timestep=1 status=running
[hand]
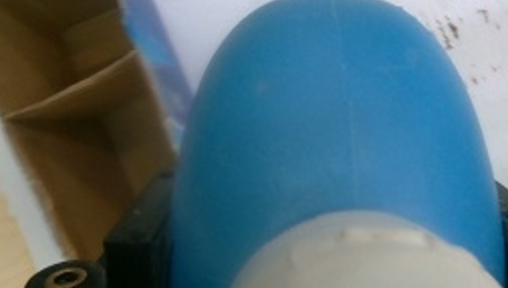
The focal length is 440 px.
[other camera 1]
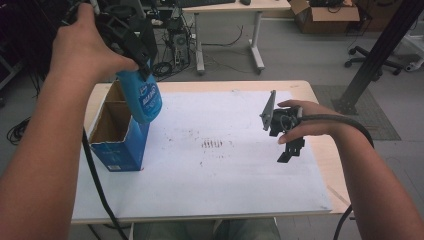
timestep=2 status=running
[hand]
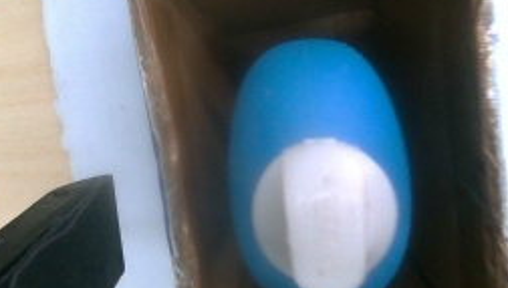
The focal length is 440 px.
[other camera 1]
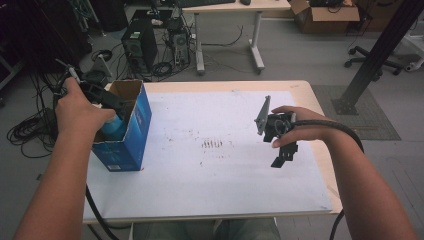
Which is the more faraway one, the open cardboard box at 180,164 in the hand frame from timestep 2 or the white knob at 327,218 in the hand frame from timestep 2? The open cardboard box
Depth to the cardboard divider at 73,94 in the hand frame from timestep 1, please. Approximately 302 millimeters
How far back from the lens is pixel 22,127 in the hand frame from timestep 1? Approximately 298 millimeters
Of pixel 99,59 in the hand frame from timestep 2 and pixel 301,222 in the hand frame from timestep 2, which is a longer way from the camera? Pixel 99,59 in the hand frame from timestep 2
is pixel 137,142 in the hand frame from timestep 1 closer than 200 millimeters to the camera Nope
